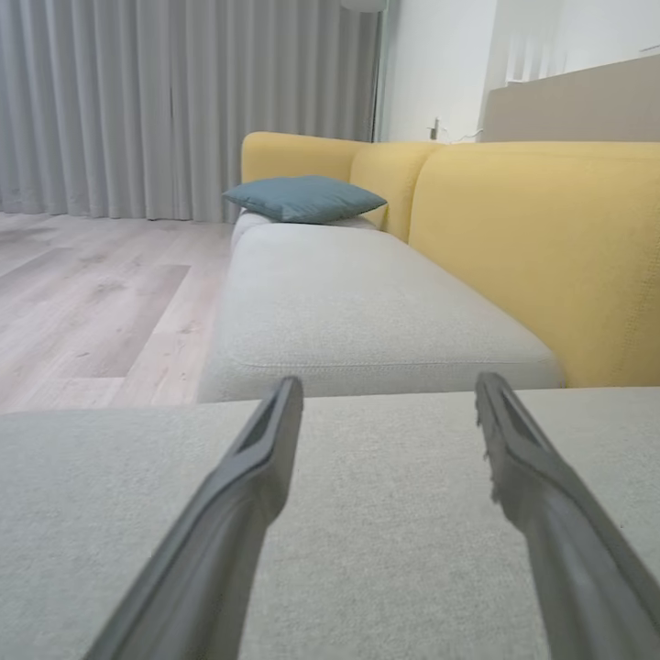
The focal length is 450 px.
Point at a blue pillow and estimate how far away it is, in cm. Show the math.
Position in the image: (314, 200)
Edges: (228, 199), (385, 199)
Size in pixels = 385 - 228 = 157 px
Actual size ~ 62.0 cm
Depth = focal length * actual size / size in pixels = 450 * 62.0 / 157 = 177.7 cm
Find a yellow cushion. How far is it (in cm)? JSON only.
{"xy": [624, 241], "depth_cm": 66.4}
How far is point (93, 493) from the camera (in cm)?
30.3
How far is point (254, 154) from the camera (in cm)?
265.7
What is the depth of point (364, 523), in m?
0.293
